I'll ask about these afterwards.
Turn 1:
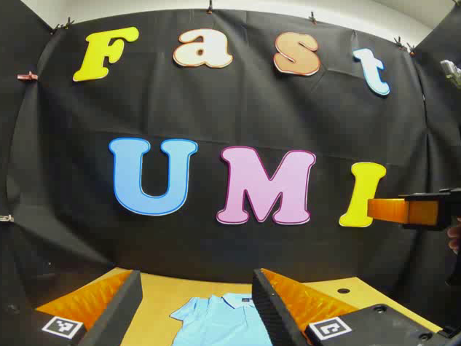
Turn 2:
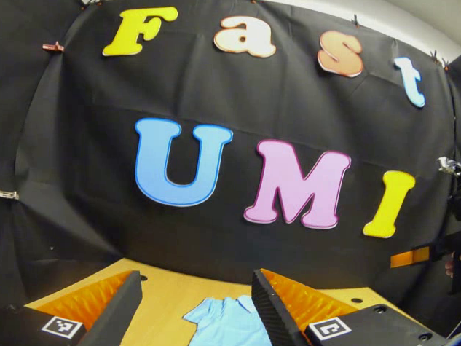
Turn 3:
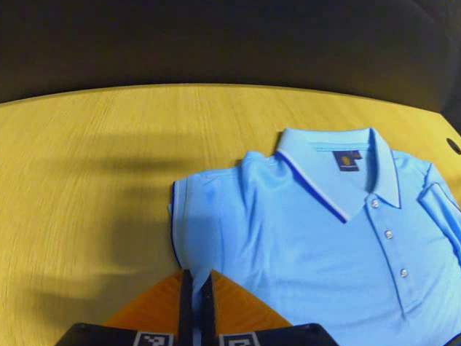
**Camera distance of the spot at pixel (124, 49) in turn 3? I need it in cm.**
Somewhere near 21.5 cm.

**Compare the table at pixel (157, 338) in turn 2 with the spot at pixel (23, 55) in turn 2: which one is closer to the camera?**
Looks like the table at pixel (157, 338) in turn 2.

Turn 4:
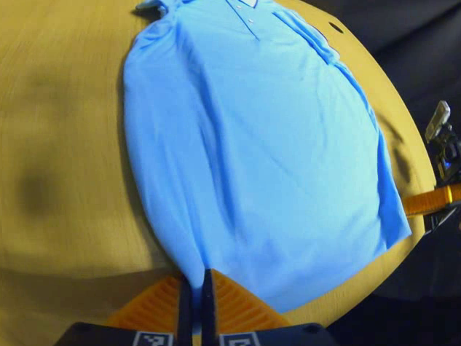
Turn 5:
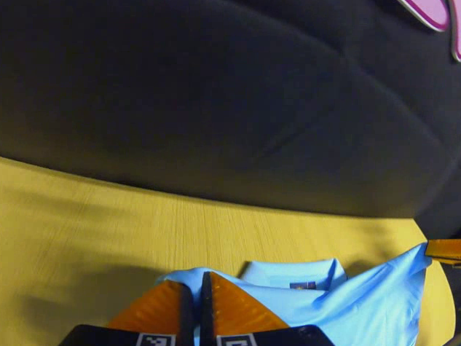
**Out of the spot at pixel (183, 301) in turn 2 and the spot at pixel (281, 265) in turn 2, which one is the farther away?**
The spot at pixel (281, 265) in turn 2 is farther.

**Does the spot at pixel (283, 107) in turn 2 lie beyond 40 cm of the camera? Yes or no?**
Yes.

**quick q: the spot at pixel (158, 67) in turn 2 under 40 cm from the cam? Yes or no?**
No.

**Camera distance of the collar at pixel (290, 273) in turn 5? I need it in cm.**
About 26.9 cm from the camera.

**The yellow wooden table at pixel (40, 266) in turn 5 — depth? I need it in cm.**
Close to 15.8 cm.

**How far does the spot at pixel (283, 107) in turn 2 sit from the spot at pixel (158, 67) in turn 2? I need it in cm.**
Around 49.0 cm.

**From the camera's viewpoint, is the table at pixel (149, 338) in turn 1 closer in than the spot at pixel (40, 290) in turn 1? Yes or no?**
Yes.

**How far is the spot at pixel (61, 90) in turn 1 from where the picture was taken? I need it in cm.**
Its depth is about 78.5 cm.

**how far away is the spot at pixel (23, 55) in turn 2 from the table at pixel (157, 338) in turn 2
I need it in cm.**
Looks like 117.9 cm.

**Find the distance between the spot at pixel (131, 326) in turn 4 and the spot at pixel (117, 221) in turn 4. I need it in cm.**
Around 7.2 cm.

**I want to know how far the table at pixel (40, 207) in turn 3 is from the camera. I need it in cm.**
I'd estimate 14.9 cm.

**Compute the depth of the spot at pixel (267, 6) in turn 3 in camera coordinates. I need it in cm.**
Approximately 18.3 cm.

